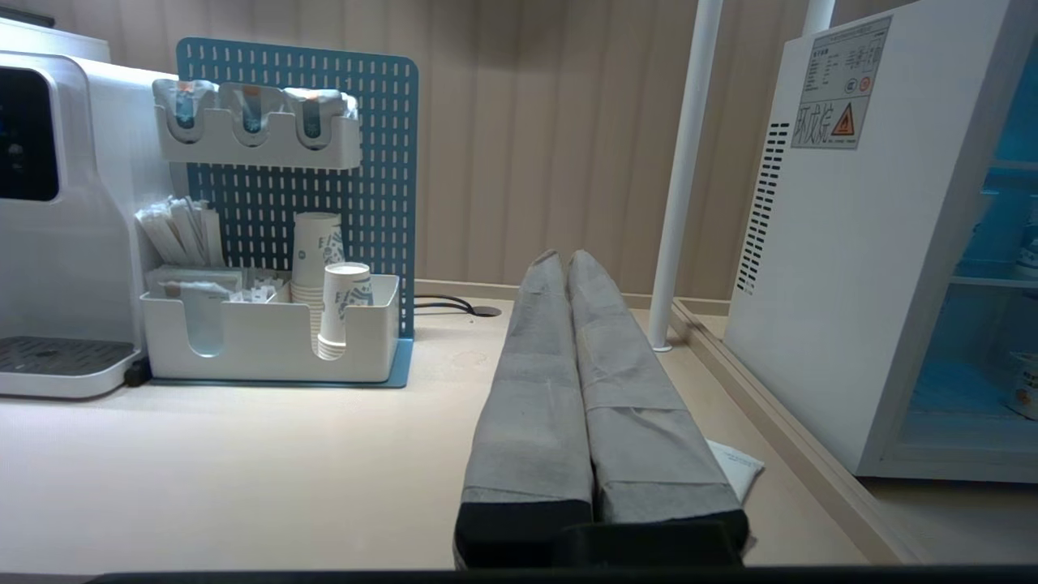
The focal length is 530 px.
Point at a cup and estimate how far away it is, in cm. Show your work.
Position in the image: (347, 274)
Edge pixels: (324, 301), (371, 304)
Size in pixels = √((371 − 324)² + (304 − 301)²) = 47 px
Actual size ≈ 5.3 cm
Depth = focal length × actual size ÷ size in pixels = 530 × 5.3 ÷ 47 = 59.8 cm
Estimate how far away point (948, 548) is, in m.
0.46
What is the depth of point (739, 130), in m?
0.96
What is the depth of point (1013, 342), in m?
0.71
